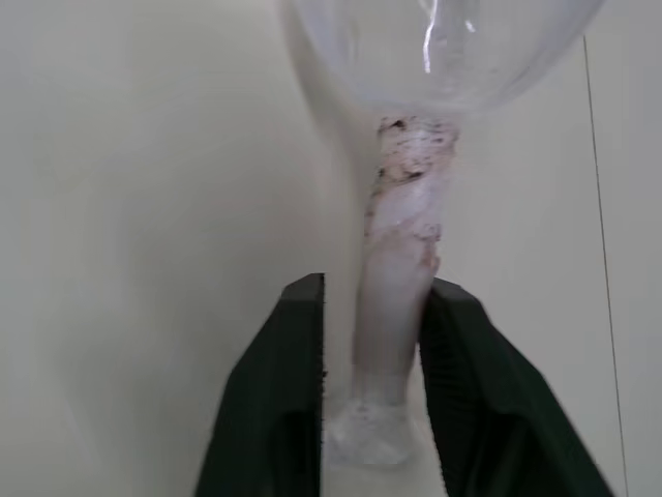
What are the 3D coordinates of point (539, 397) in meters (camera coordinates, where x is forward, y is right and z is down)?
(0.064, 0.034, 0.023)

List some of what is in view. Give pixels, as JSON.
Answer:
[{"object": "wine glass", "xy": [413, 155]}]

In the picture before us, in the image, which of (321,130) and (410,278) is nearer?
(410,278)

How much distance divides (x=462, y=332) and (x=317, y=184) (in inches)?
2.51

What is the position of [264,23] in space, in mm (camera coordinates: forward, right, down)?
(108, -16, -60)

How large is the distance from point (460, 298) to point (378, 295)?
16 millimetres

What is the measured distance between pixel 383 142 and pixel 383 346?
0.041 metres

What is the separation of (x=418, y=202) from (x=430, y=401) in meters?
0.039

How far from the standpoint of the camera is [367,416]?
8.9 cm

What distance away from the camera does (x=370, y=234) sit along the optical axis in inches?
3.22

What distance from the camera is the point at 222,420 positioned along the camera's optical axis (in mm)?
60

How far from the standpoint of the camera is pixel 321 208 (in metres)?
0.119

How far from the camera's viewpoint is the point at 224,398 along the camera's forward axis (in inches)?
2.46

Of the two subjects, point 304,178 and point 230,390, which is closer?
point 230,390

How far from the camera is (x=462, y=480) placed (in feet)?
0.219

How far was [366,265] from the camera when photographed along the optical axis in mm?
82

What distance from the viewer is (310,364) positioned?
0.212 feet
